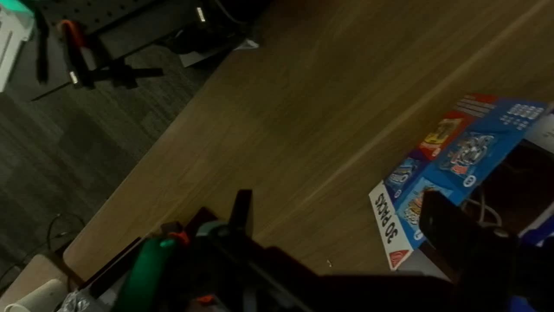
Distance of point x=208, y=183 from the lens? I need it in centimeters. 66.7 centimeters
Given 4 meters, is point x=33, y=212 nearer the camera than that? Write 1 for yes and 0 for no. 1
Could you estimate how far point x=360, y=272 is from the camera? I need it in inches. 25.9 inches
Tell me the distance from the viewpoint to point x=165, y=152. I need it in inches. 26.3 inches
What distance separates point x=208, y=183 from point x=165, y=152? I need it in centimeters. 11.2 centimeters
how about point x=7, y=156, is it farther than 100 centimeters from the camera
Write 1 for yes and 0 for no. 1
